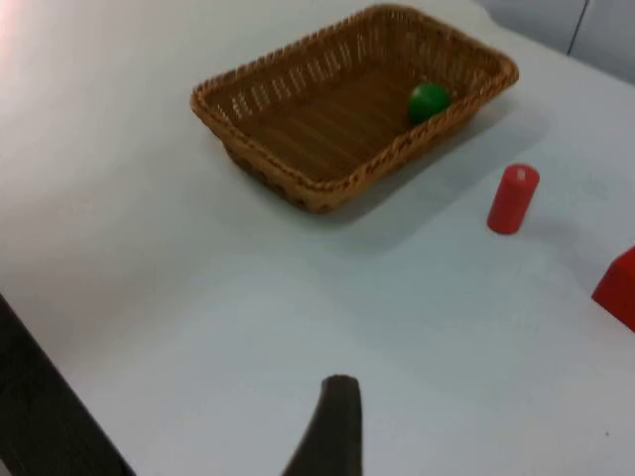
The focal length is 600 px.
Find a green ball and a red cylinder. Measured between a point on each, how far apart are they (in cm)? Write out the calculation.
Green ball: pixel (428, 99), depth ≈ 59.5 cm
Red cylinder: pixel (513, 198), depth ≈ 50.6 cm
Difference across the image ≈ 11.9 cm
Depth difference = 59.5 - 50.6 = 8.9 cm
Straight-line distance = √(difference across the image² + depth difference²) = √(11.9² + 8.9²) = 14.9 cm
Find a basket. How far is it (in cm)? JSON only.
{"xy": [287, 184], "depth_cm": 49.8}
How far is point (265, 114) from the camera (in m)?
0.62
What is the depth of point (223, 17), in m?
0.80
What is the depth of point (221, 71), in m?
0.71
